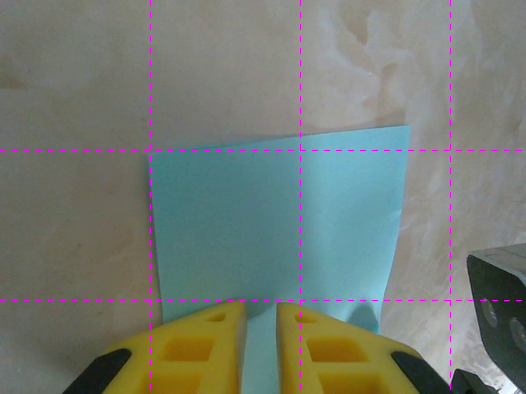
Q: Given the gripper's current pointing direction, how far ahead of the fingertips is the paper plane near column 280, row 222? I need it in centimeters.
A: 1.2 centimetres
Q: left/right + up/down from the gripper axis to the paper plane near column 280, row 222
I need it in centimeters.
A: right 0.6 centimetres, then up 2.5 centimetres
